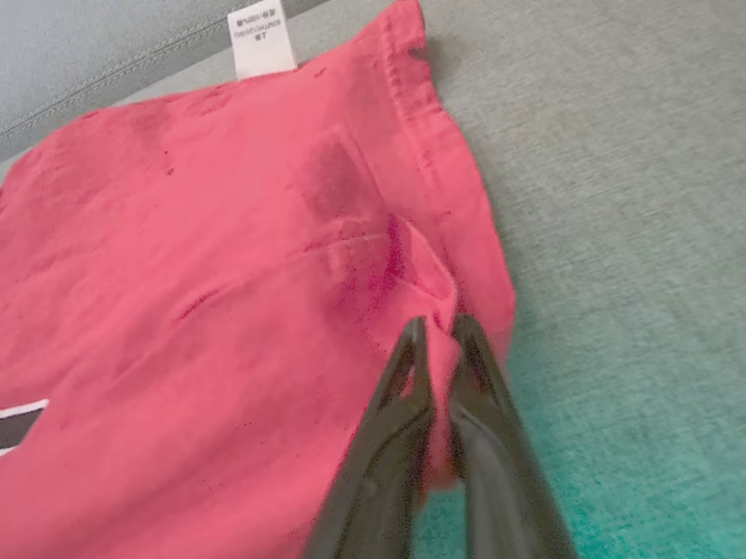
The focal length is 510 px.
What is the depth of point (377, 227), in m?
0.14
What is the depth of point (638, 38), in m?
0.18
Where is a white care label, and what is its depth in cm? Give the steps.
Pixel: (261, 43)
Edge pixels: (232, 42), (287, 32)
Span in the image = √((287 − 232)² + (42 − 32)²) = 56 px
Physical span ≈ 2.5 cm
Distance = focal length × physical span / span in the image = 510 × 2.5 / 56 = 22.8 cm
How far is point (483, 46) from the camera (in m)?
0.20
